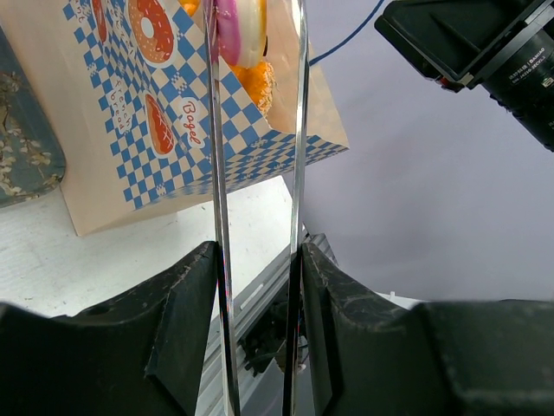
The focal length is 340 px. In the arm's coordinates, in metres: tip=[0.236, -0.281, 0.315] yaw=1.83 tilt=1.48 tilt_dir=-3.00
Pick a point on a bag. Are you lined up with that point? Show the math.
Bag: pixel (124, 103)
Spot straight below the gripper: (3, 330)
Offset right in the picture ≈ -0.016 m (measured parallel to the ground, though from here the point appears right of the landing spot)
Offset up in the picture ≈ 0.181 m
Picture right, in the arm's axes = (cos(yaw), sin(yaw)) = (cos(1.83), sin(1.83)) = (-0.256, 0.967)
Picture up, in the arm's axes = (-sin(yaw), cos(yaw)) = (-0.967, -0.256)
Move = offset right × picture right + offset up × picture up = -0.016 × (-0.256, 0.967) + 0.181 × (-0.967, -0.256) = (-0.171, -0.062) m
Target = tip + move = (0.236, -0.281) + (-0.171, -0.062) = (0.065, -0.343) m
Distance to move = √((-0.171)² + (-0.062)²) = 0.182 m
Lined up (within 0.02 m)? 0.182 ≥ 0.02, so no
